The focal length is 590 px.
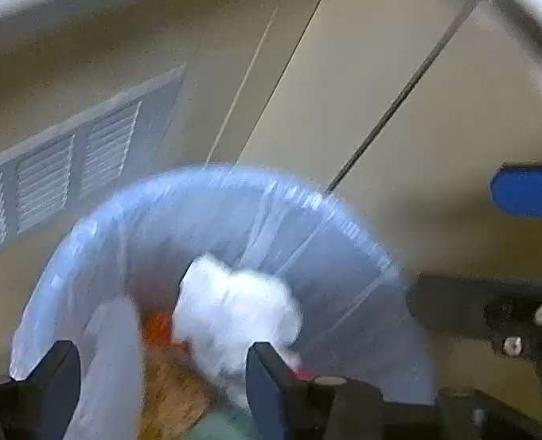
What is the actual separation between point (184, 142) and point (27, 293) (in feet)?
0.440

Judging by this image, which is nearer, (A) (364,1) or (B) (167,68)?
(B) (167,68)

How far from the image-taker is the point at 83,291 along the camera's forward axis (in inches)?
12.96

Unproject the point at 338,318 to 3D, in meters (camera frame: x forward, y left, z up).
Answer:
(0.421, -0.049, -0.069)

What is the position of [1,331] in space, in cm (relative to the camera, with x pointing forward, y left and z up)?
(36.0, 17.5, -7.4)

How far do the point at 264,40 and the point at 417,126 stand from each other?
0.097 meters

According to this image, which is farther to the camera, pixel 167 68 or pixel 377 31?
pixel 377 31

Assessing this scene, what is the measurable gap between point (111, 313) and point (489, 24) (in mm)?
285

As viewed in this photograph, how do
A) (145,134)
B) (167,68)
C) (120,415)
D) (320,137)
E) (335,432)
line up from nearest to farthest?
1. (335,432)
2. (167,68)
3. (145,134)
4. (120,415)
5. (320,137)

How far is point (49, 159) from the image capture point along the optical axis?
0.246 metres

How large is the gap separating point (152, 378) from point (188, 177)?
136mm

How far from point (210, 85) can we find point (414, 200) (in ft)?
0.463

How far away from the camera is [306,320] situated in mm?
439

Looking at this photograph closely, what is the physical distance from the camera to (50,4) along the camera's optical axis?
16.8 centimetres

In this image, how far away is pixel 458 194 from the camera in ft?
1.092

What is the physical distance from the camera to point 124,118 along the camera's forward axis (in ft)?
0.877

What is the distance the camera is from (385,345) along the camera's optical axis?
1.286 ft

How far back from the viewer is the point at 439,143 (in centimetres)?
32.4

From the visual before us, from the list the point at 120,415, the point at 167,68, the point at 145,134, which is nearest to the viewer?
the point at 167,68

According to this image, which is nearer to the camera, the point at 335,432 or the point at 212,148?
the point at 335,432

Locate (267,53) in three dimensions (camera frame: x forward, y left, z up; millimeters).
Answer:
(331, 1, 94)

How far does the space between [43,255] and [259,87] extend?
0.164m

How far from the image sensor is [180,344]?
407 millimetres
